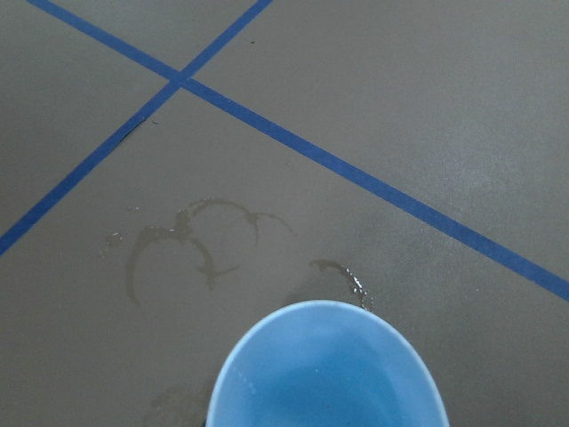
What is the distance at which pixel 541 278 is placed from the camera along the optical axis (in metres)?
0.214

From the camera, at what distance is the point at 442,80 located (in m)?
0.277

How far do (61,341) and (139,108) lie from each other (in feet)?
0.498

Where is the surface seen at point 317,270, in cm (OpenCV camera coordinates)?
(1.8, 3.2, 22.1)

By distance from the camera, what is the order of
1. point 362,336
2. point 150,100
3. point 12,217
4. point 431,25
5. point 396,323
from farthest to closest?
point 431,25
point 150,100
point 12,217
point 396,323
point 362,336

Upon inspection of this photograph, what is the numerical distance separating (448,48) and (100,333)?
28.6 cm

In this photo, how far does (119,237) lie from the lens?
0.234m

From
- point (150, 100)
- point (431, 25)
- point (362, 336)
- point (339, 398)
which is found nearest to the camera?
point (362, 336)

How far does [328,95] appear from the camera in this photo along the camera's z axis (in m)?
0.275

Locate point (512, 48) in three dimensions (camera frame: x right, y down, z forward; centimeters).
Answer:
(16.0, -11.5, 28.7)

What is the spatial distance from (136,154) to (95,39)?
4.55 inches

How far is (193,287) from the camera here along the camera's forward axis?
21.9 centimetres

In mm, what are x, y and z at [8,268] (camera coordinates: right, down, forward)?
(-154, 31, 228)

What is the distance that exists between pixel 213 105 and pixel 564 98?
230 millimetres

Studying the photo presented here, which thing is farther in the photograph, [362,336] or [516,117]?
[516,117]

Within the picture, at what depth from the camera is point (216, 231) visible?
0.233m

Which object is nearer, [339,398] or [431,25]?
[339,398]

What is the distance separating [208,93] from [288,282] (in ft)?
0.471

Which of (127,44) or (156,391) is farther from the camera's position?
(127,44)

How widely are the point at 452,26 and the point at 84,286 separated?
0.986 ft

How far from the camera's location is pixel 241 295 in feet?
0.709

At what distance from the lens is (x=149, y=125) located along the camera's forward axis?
10.60 inches

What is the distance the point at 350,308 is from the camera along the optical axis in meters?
0.152
